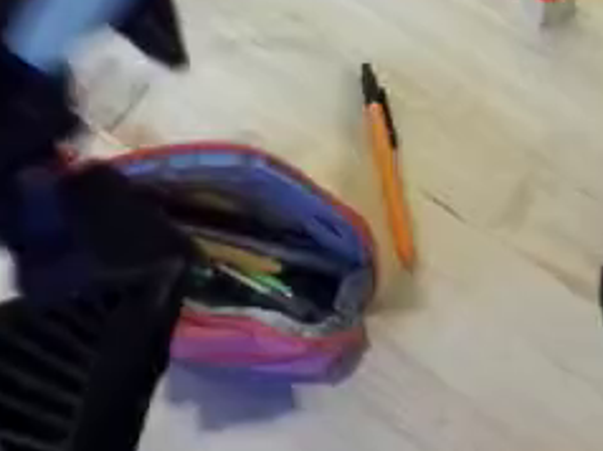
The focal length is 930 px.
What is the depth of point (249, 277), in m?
0.542
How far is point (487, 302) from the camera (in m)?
0.573
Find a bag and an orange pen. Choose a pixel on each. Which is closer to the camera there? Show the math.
Bag: at (285, 274), depth ≈ 54.9 cm
Orange pen: at (381, 117), depth ≈ 61.4 cm
Depths: 54.9 < 61.4
Closer: bag
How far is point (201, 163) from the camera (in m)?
0.502
